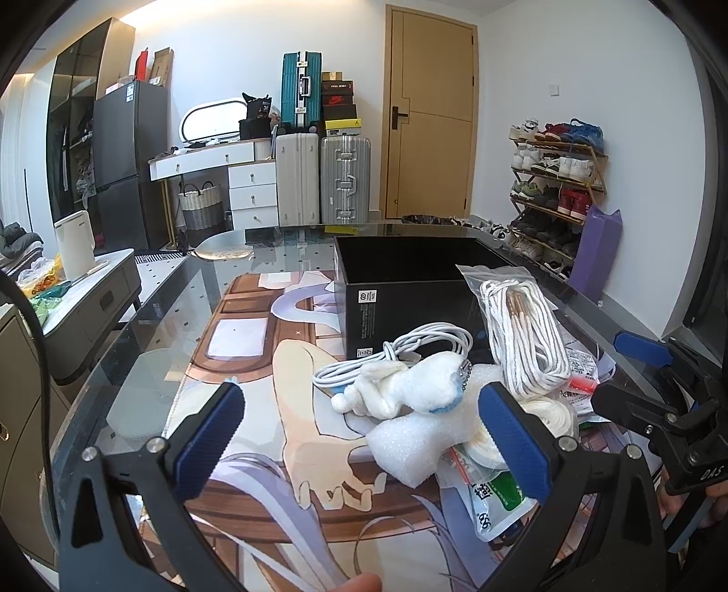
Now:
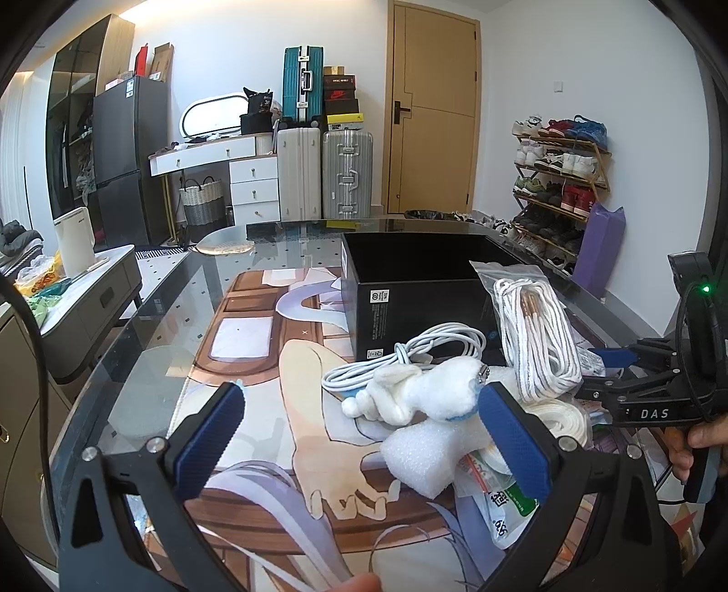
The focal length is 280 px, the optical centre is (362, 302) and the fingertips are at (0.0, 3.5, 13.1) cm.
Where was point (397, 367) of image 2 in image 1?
[383, 363]
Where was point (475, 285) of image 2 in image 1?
[461, 286]
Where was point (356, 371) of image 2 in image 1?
[345, 368]
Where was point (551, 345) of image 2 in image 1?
[538, 342]
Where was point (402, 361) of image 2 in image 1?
[390, 358]
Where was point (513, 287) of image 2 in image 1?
[498, 288]
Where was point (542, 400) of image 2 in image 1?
[531, 396]
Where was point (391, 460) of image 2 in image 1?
[376, 449]
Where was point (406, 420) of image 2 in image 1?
[392, 413]
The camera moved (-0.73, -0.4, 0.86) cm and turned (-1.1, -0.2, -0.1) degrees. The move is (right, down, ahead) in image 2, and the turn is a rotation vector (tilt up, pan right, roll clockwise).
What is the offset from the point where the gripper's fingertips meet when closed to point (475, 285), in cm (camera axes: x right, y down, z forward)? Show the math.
Match in image 1: (461, 286)
Lens distortion: too large to triangulate
Estimated depth: about 20.1 cm
Right of the camera: about 8.6 cm
Down from the camera: about -1.3 cm
Offset = (right, down, depth) - fingertips = (8.6, -1.3, 20.1) - (0.0, 3.5, 13.1) = (8.6, -4.8, 7.0) cm
Would closing now pinch that exact spot? no
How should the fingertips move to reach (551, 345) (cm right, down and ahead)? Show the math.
Match in image 1: (538, 342)
Lens distortion: too large to triangulate
Estimated depth: about 16.5 cm
Right of the camera: about 13.4 cm
Down from the camera: about 3.0 cm
Offset = (right, down, depth) - fingertips = (13.4, 3.0, 16.5) - (0.0, 3.5, 13.1) = (13.4, -0.5, 3.4) cm
Would closing now pinch that exact spot? no
